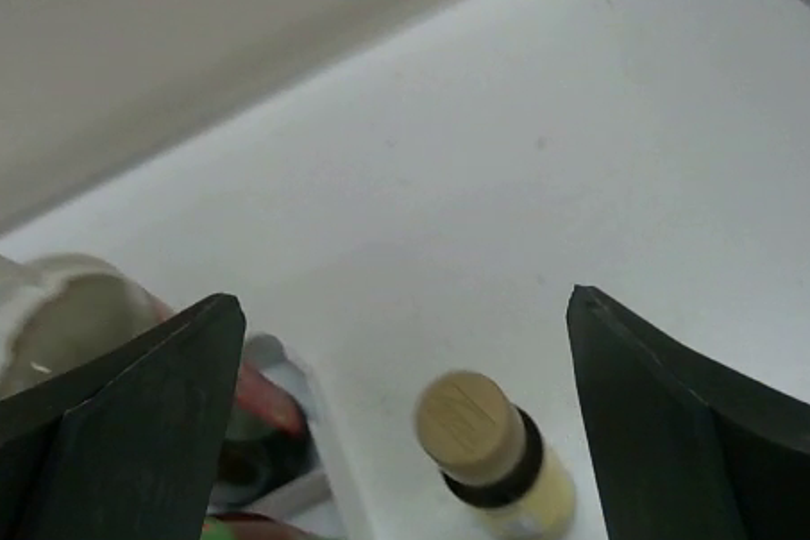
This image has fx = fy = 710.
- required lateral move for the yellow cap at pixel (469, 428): right
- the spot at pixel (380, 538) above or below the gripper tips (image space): below
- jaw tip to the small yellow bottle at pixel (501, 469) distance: 8 centimetres
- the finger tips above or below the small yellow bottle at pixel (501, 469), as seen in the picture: above
